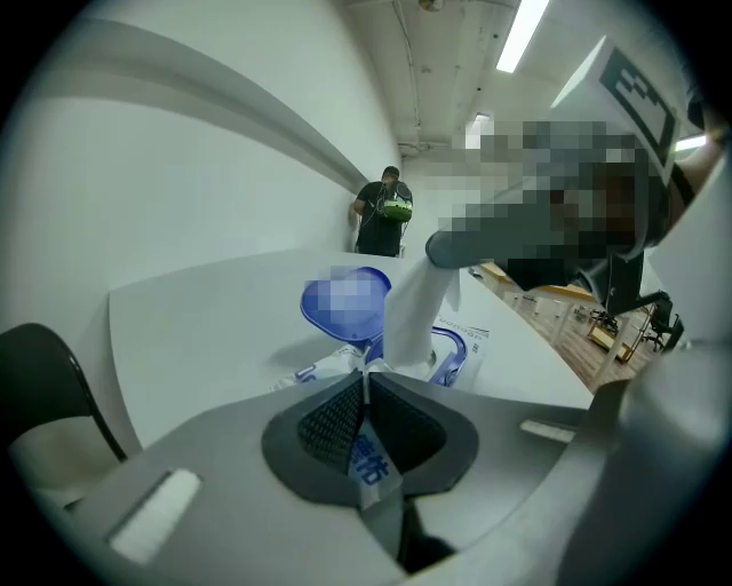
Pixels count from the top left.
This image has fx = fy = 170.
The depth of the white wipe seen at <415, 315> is fourteen centimetres.
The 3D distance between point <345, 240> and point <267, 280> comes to one hundred fifty-six centimetres.
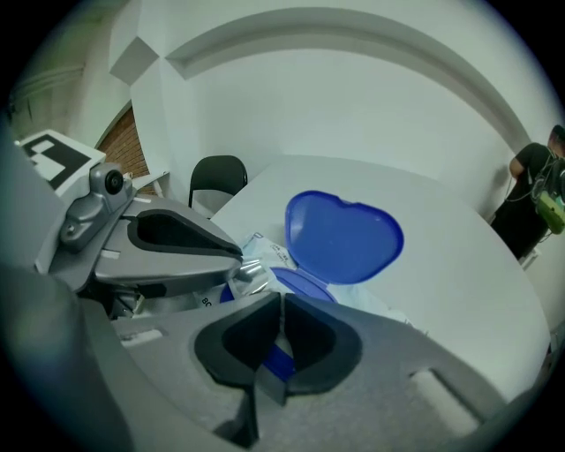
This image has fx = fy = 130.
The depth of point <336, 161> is fifty-seven centimetres.
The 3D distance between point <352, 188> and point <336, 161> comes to thirty-one centimetres.
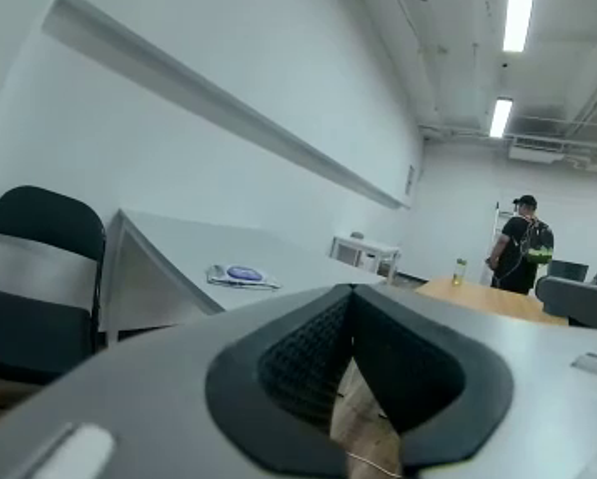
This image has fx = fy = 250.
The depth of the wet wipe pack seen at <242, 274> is seventy-nine centimetres.
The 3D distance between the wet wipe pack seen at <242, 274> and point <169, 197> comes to seventy-eight centimetres.
